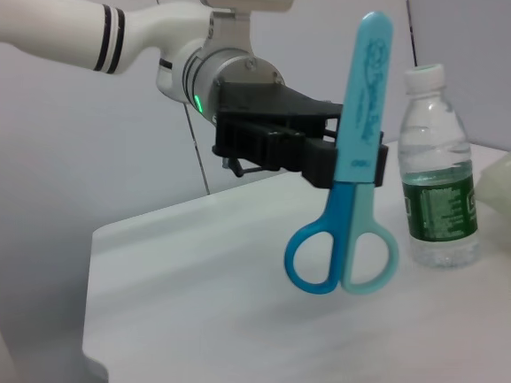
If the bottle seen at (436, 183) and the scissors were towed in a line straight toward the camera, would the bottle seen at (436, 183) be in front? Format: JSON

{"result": "no"}

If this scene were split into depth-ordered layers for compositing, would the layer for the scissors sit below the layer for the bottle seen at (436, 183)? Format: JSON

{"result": "no"}

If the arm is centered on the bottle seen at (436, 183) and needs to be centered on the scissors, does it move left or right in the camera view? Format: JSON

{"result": "left"}

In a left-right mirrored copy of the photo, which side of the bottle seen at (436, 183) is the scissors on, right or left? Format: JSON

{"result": "right"}

